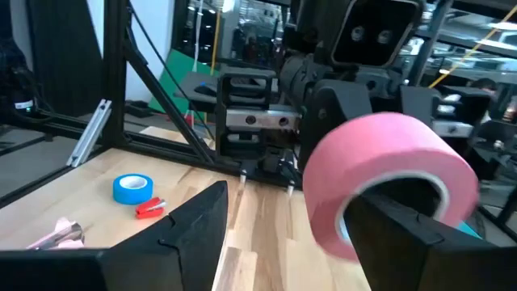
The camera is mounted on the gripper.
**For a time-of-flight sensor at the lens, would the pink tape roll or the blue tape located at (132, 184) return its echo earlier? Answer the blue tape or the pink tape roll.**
the pink tape roll

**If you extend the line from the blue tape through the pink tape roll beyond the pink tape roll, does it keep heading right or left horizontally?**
right

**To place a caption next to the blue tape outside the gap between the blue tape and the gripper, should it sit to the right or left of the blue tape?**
left

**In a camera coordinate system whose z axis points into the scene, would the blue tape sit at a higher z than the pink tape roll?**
yes

